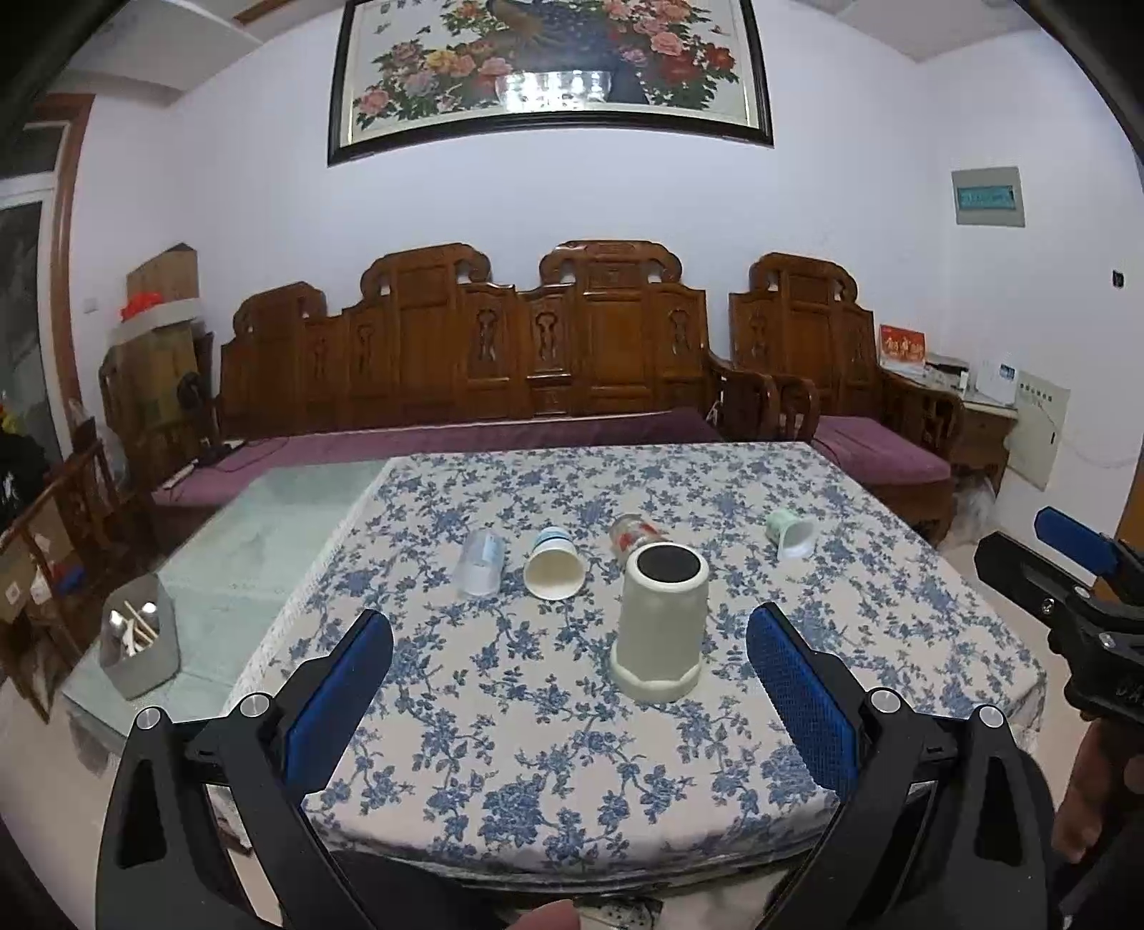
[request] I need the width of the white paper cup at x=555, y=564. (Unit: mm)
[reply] About 75 mm.
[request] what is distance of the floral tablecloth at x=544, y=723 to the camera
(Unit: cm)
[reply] It's about 35.5 cm away.
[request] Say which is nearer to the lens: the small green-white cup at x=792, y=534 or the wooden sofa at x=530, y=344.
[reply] That would be the small green-white cup.
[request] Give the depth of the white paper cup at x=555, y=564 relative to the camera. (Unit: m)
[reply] 0.504 m or so.
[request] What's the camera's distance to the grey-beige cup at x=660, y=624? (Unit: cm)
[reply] I'd say 33.8 cm.
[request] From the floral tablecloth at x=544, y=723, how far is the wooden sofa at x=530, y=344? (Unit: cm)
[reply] My estimate is 138.8 cm.
